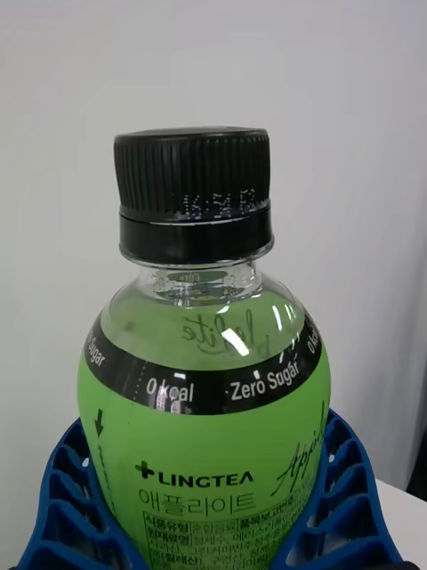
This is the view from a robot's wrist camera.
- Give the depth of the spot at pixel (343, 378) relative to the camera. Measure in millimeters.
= 601
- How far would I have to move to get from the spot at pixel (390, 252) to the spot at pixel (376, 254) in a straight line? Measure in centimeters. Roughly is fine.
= 6
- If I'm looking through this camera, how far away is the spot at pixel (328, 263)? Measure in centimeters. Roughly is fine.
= 50
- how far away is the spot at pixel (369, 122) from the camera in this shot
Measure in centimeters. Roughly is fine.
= 51
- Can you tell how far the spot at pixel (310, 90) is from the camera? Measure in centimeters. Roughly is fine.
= 40
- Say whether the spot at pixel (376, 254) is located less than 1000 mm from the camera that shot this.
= Yes
